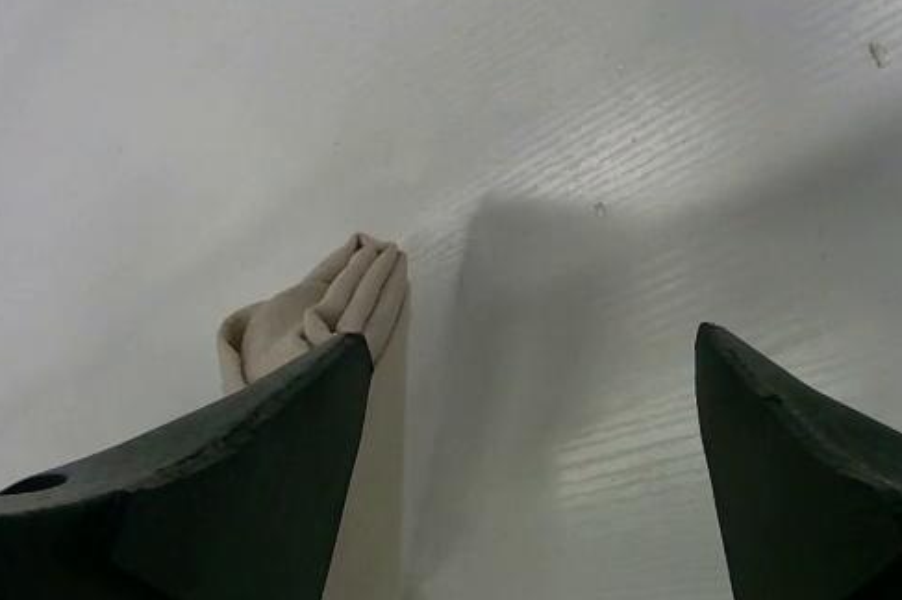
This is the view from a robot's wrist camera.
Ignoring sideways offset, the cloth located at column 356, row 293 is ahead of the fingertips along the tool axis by 47 millimetres.
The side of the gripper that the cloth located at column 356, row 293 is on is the left.
